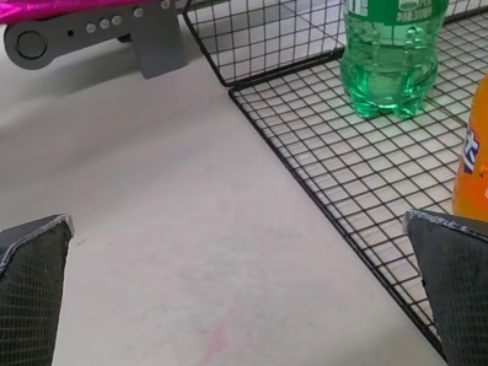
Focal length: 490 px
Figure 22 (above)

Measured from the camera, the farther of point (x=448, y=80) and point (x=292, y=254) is point (x=448, y=80).
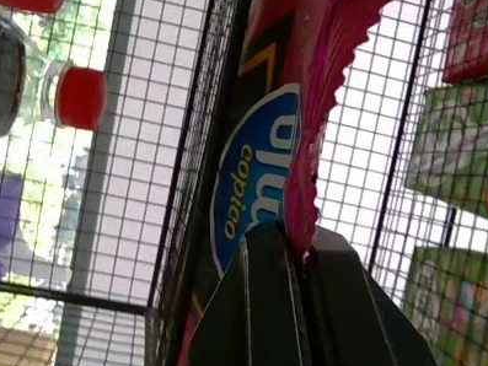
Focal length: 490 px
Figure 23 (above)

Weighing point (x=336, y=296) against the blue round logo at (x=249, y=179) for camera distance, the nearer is point (x=336, y=296).
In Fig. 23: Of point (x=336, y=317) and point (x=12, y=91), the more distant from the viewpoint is point (x=12, y=91).
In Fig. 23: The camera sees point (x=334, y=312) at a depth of 6.6 cm.
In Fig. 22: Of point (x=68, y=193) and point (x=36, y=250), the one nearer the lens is point (x=36, y=250).
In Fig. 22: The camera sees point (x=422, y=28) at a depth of 29.4 cm.
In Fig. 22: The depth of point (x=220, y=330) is 22.2 cm.
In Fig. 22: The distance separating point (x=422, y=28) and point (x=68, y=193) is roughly 23.9 cm.
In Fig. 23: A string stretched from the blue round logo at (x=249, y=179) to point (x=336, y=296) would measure 5.8 cm.
